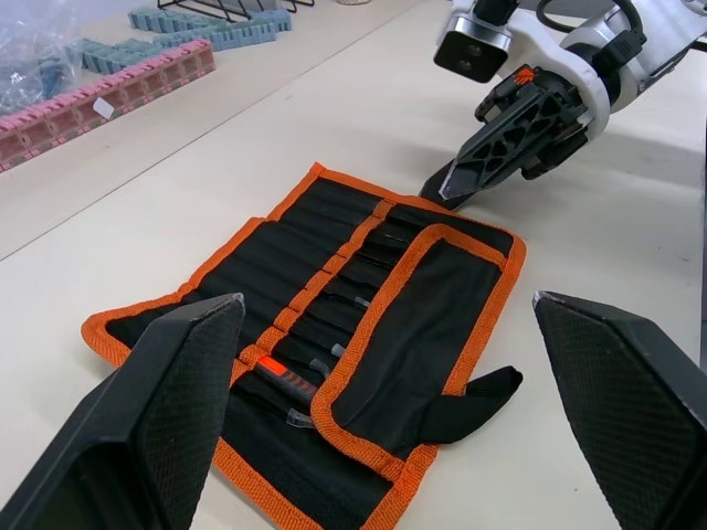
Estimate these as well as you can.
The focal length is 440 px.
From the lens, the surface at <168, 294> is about 24 centimeters away.
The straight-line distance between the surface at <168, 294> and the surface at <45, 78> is 31 centimeters.
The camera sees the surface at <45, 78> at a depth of 40 centimeters.
